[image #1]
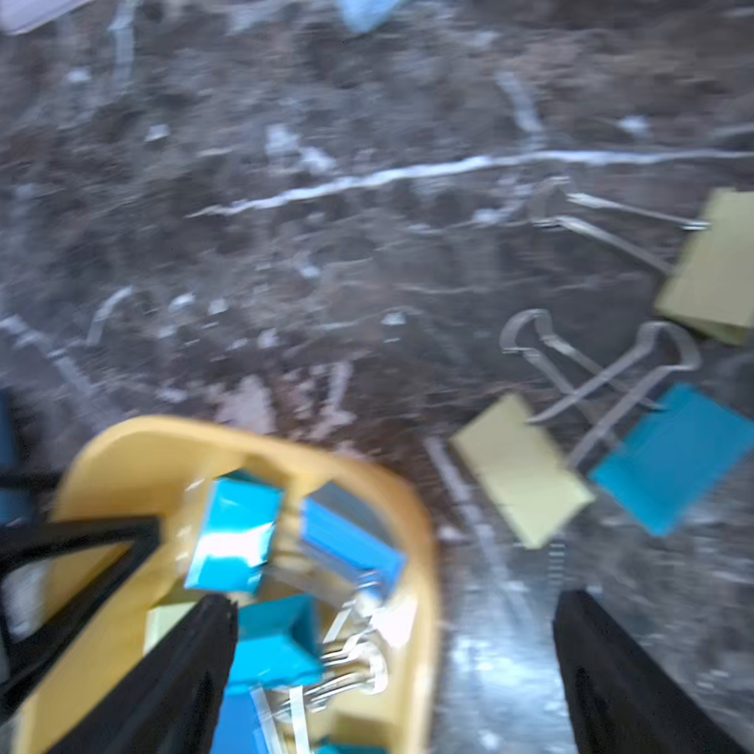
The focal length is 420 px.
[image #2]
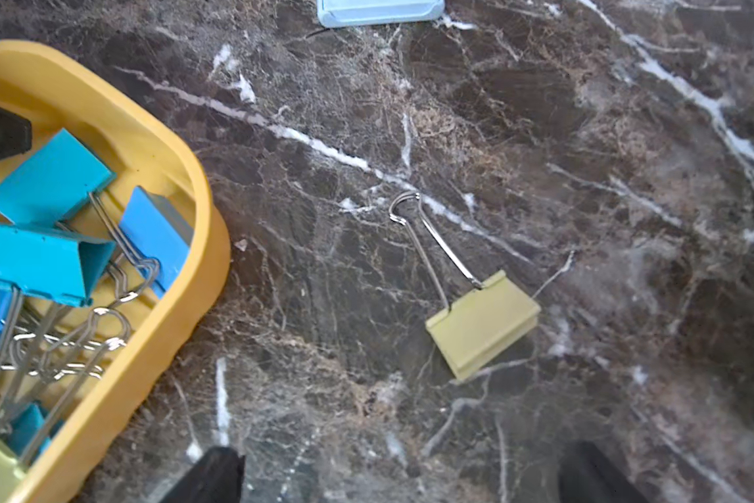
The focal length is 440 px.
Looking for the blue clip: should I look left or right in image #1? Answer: Right
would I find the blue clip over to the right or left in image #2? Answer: Left
